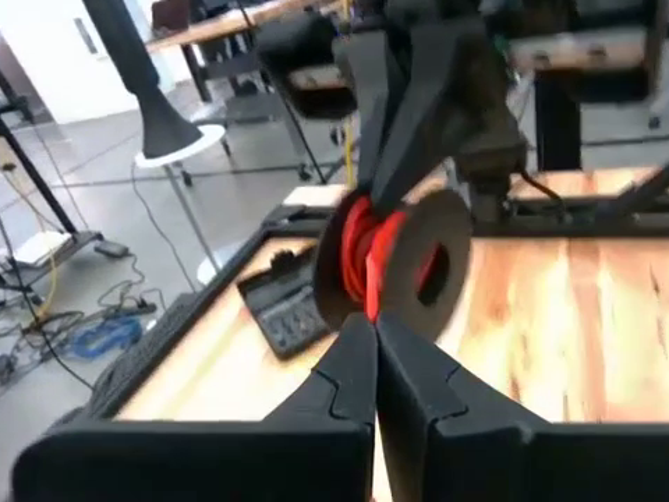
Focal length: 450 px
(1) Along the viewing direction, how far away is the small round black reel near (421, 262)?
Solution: 17.8cm
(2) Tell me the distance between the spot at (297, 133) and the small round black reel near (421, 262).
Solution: 295.2cm
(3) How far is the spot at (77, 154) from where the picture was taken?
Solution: 462.6cm
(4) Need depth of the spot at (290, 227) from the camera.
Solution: 75.0cm
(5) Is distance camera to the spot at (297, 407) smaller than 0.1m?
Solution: yes
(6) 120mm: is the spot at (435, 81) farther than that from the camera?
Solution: yes
